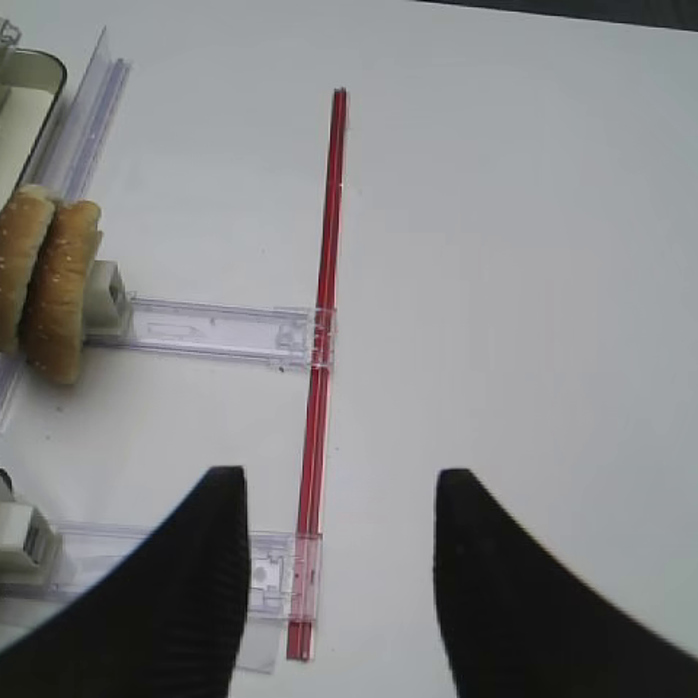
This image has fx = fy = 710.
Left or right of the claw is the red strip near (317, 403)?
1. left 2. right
1
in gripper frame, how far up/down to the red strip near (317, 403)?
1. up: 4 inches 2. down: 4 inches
2
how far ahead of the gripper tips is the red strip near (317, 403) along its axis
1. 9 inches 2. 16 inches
1
